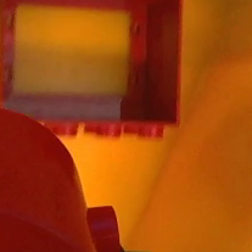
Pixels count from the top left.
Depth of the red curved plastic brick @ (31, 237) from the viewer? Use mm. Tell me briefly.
From where the picture was taken, the red curved plastic brick @ (31, 237) is about 58mm away.
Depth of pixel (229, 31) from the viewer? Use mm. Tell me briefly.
From where the picture was taken, pixel (229, 31) is about 206mm away.
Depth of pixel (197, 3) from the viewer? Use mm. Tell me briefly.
From where the picture was taken, pixel (197, 3) is about 204mm away.
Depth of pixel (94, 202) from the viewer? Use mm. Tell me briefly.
From where the picture was taken, pixel (94, 202) is about 194mm away.
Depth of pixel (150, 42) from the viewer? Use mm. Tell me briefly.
From where the picture was taken, pixel (150, 42) is about 191mm away.
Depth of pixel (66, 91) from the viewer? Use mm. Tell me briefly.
From where the picture was taken, pixel (66, 91) is about 188mm away.
